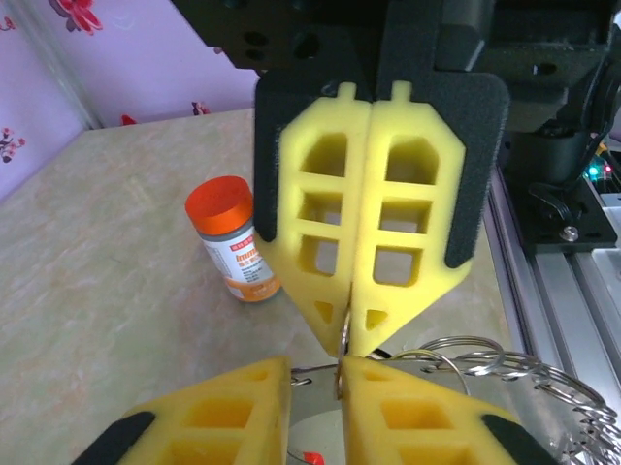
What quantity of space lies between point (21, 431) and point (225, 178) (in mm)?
259

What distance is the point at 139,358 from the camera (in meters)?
0.329

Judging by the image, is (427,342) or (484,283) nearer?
(427,342)

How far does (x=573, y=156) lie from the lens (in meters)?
0.326

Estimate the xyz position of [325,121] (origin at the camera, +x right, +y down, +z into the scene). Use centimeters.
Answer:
(0.3, -2.4, 8.3)

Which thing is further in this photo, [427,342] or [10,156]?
[10,156]

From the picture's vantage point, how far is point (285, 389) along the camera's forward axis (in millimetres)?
81

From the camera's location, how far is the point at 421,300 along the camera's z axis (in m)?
0.089

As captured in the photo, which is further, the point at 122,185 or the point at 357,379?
the point at 122,185

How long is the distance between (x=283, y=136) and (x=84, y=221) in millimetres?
525

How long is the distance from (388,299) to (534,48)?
0.071m

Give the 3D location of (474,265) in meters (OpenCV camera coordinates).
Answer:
(0.141, 0.029, 0.327)

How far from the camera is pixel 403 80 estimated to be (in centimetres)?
7.7

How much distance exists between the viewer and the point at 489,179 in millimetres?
79

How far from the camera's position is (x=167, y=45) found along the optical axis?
681 millimetres

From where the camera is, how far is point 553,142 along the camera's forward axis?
0.320 metres

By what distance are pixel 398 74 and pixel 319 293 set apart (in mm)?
52
